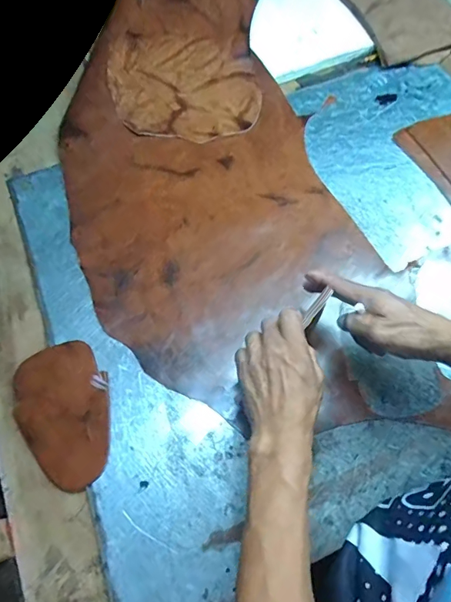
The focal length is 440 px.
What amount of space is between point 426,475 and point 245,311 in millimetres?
274

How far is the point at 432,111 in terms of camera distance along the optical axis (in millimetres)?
723

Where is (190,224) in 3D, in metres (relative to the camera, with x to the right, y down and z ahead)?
(-0.050, -0.109, 0.619)

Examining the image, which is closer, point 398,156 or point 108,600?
point 108,600

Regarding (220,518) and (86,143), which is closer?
(220,518)

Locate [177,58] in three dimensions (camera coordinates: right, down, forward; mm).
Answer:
(-80, -401, 722)

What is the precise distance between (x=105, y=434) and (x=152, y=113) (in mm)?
497

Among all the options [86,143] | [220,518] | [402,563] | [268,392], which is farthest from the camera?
[86,143]

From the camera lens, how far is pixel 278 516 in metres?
0.334

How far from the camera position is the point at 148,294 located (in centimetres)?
57.6

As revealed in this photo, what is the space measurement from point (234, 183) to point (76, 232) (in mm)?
241

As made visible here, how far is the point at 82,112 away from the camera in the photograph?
68.5cm

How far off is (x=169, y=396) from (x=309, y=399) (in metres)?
0.185

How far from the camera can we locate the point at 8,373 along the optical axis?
0.528 m

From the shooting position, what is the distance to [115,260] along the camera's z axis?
0.594 meters

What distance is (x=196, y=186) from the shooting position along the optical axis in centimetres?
65.2

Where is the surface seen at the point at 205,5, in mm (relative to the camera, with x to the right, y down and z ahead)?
(-33, -498, 732)

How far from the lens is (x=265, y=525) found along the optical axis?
329 mm

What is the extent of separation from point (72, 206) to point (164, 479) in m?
0.399

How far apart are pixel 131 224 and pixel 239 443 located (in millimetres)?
332

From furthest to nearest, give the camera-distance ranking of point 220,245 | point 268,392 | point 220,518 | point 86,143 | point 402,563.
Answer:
1. point 86,143
2. point 220,245
3. point 220,518
4. point 268,392
5. point 402,563

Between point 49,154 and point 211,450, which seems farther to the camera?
point 49,154

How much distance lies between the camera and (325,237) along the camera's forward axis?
0.600 m
